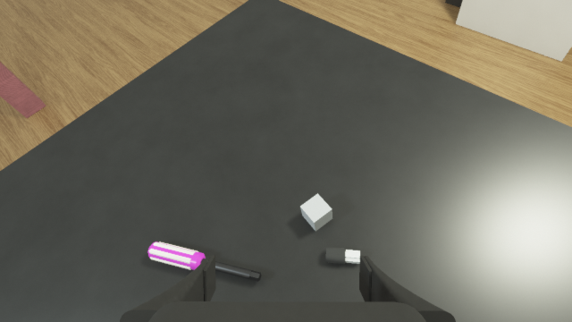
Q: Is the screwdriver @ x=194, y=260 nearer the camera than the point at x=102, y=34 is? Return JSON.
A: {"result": true}
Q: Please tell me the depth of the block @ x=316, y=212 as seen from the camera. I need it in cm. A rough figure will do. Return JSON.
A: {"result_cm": 36}
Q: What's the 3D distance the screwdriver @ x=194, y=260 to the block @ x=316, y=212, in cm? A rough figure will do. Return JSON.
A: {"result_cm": 14}
